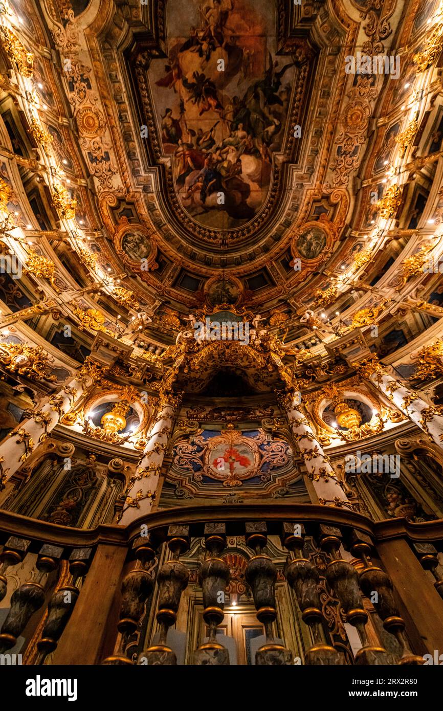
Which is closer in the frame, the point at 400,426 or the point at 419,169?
the point at 400,426

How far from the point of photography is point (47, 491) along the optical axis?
797 centimetres

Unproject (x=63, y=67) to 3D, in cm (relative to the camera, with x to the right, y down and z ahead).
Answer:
(-635, -1159, 1309)

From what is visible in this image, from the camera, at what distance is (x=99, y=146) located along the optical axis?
15.0 metres

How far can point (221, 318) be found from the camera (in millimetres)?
13852

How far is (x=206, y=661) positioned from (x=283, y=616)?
6.73 m

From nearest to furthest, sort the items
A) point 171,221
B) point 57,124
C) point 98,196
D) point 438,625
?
point 438,625, point 57,124, point 98,196, point 171,221

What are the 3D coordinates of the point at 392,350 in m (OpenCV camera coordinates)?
(5.79, -0.16, 11.04)

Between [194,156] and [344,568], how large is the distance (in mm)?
19810

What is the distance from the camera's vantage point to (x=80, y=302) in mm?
12648

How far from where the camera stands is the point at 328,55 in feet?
47.3

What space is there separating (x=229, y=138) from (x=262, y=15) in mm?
4946

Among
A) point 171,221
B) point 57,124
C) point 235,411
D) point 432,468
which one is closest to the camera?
point 432,468

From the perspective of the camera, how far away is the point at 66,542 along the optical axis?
10.6 ft

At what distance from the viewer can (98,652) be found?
257 centimetres

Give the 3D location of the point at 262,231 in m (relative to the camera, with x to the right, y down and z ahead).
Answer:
(2.41, -7.22, 19.03)

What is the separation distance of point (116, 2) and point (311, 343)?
16427 mm

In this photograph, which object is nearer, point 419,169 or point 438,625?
point 438,625

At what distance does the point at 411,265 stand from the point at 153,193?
1316cm

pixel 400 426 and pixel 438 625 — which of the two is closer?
pixel 438 625

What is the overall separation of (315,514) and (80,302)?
11.9 m

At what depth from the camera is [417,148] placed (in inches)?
473

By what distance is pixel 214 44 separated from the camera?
15.6 metres
